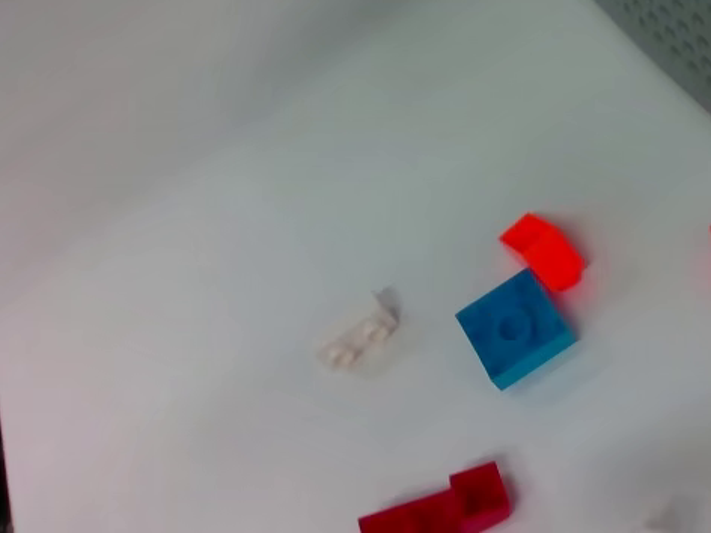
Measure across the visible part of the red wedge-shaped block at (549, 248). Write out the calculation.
True size ≈ 1.8 cm
Edges: (531, 267), (566, 232)
Size in the image = sqrt((566 - 531)^2 + (267 - 232)^2) = 49 px
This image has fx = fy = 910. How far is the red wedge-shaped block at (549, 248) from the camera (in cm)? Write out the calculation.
Distance from the camera = focal length * true size / size in the image = 910 * 1.8 / 49 = 33.4 cm
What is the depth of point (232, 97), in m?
0.464
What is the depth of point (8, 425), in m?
0.402
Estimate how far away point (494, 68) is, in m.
0.405
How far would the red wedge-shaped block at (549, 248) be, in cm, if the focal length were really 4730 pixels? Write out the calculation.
Distance from the camera = focal length * true size / size in the image = 4730 * 1.8 / 49 = 173.8 cm
